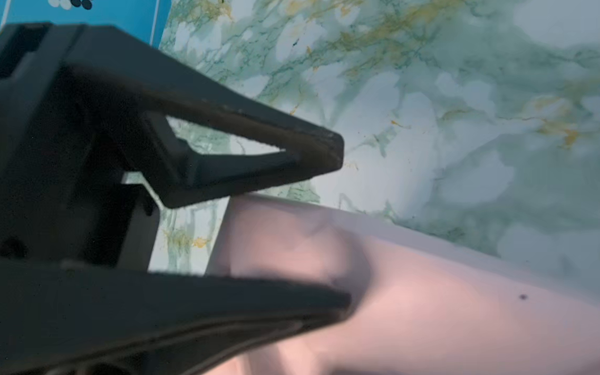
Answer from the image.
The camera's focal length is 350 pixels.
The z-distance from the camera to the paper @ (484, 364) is 7.1 centimetres.
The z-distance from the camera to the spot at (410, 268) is 8.5 centimetres.
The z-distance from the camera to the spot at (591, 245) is 16.0 centimetres.
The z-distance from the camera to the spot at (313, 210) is 11.1 centimetres.
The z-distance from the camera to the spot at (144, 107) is 10.1 centimetres.
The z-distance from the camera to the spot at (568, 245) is 16.6 centimetres.
